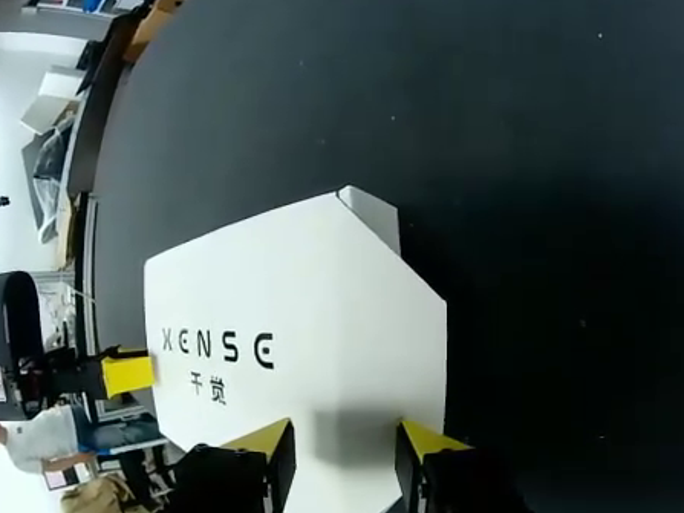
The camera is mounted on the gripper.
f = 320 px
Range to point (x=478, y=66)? It's about 12.5 cm away.
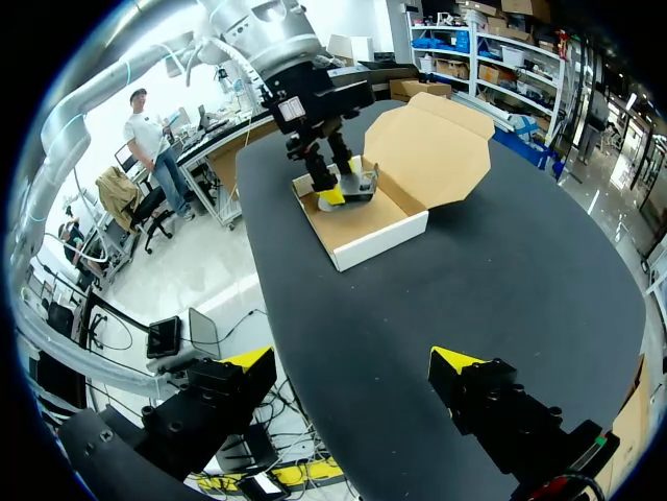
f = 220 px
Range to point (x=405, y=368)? It's about 21.7 cm away.
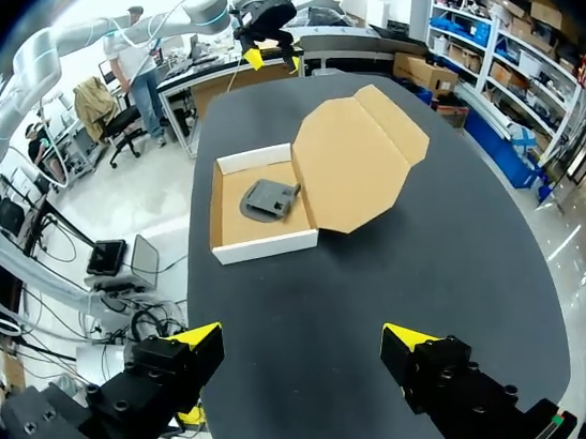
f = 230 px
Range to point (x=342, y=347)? It's about 24.1 cm away.
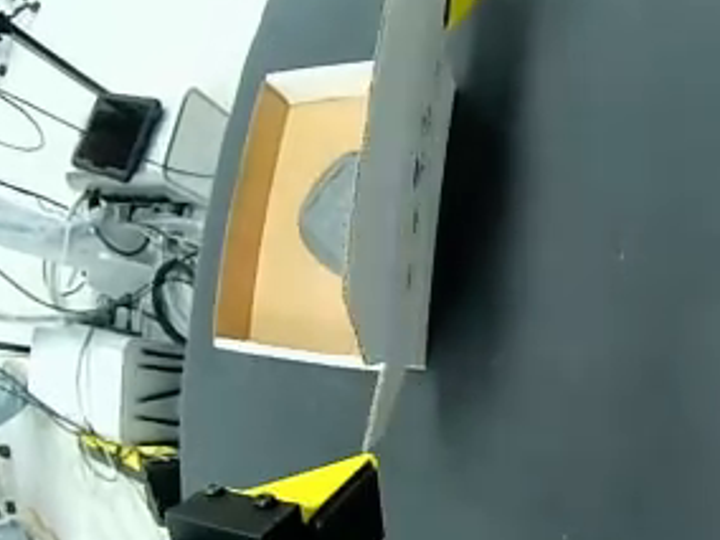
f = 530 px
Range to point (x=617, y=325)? It's about 29.4 cm away.
